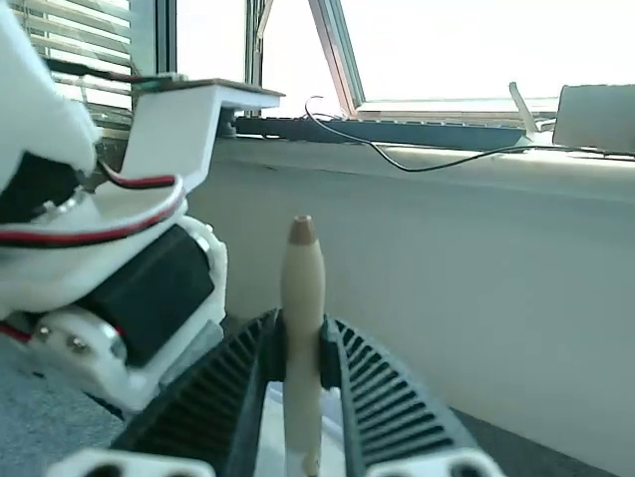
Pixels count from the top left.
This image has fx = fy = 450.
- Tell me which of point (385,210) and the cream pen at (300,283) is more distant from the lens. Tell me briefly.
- My answer is point (385,210).
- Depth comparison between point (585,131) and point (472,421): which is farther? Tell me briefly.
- Point (472,421) lies farther out.
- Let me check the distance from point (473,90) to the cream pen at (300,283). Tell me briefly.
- roughly 85.4 centimetres
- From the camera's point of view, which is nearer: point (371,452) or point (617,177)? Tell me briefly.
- Going with point (371,452).
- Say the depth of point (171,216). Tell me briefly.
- 11.9 centimetres, roughly.
